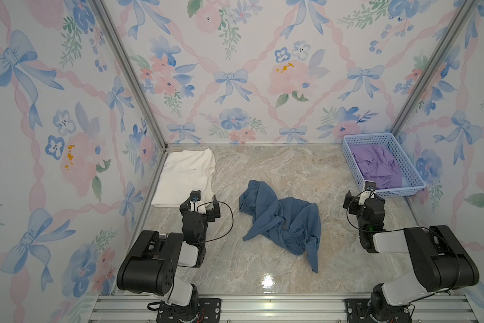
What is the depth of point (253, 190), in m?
1.02
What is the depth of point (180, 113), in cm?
111.9
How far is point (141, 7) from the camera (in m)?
0.79
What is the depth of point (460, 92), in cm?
81.8
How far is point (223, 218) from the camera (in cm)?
96.6
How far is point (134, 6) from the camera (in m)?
0.78
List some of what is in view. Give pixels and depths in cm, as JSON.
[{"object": "purple t-shirt in basket", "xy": [373, 161], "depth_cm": 113.3}]
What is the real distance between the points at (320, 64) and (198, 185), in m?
0.72
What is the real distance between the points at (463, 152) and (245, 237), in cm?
83.0
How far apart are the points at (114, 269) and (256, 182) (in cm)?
64.7
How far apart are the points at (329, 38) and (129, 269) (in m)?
0.94
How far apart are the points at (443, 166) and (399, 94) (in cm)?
36.1
